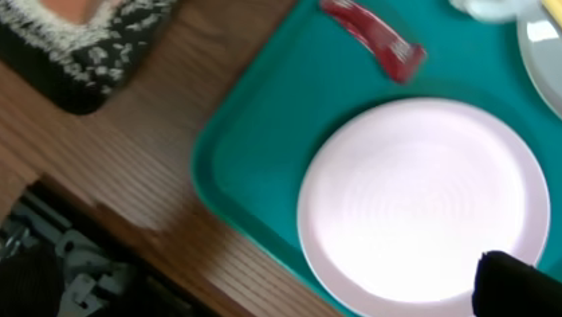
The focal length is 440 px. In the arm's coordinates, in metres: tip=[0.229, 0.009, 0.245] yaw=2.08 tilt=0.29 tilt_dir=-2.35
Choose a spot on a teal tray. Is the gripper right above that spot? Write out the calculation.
Teal tray: pixel (314, 79)
Spot straight below the gripper: (295, 100)
Offset right in the picture ≈ 0.014 m
Offset up in the picture ≈ 0.016 m
Picture right, in the arm's axes = (cos(yaw), sin(yaw)) = (cos(2.08), sin(2.08)) = (-0.487, 0.873)
Picture up, in the arm's axes = (-sin(yaw), cos(yaw)) = (-0.873, -0.487)
Move = offset right × picture right + offset up × picture up = 0.014 × (-0.487, 0.873) + 0.016 × (-0.873, -0.487) = (-0.021, 0.004) m
Goal = tip + move = (0.229, 0.009) + (-0.021, 0.004) = (0.208, 0.013) m
Distance to move = √((-0.021)² + 0.004²) = 0.021 m
Lined up (within 0.02 m)? 0.021 ≥ 0.02, so no
